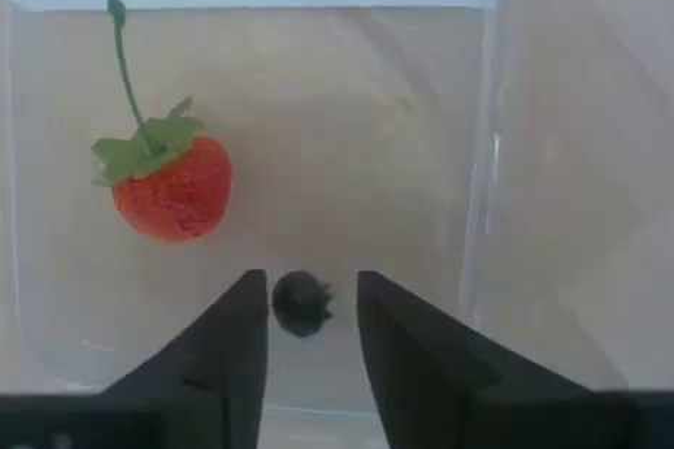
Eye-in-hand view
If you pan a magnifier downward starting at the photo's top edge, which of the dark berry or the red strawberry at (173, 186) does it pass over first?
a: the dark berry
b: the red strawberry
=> b
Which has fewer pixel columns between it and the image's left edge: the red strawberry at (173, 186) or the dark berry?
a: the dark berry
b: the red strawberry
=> b
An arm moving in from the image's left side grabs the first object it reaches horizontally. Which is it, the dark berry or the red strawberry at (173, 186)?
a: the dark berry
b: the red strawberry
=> b
